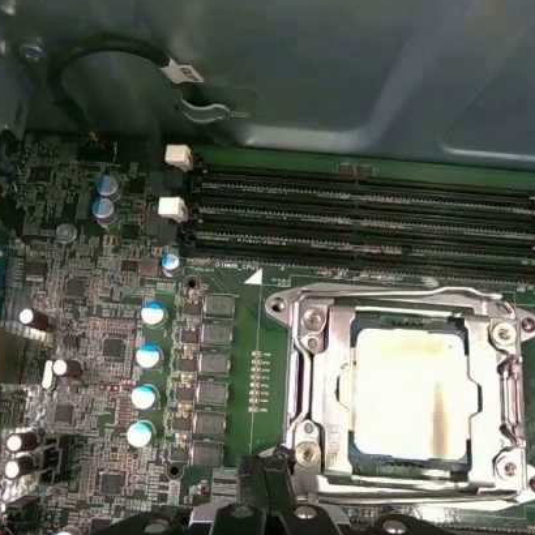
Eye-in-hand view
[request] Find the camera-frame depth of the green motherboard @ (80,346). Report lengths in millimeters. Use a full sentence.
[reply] The camera sees the green motherboard @ (80,346) at a depth of 188 millimeters.
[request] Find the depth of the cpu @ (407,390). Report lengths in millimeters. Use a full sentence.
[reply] The camera sees the cpu @ (407,390) at a depth of 179 millimeters.
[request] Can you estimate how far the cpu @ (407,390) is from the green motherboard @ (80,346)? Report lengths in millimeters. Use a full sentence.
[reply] Measured point to point, the green motherboard @ (80,346) and the cpu @ (407,390) are 118 millimeters apart.
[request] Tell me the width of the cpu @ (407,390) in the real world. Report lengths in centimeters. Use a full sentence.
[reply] To fit around the cpu @ (407,390), the fingers should spread 4.5 centimeters.
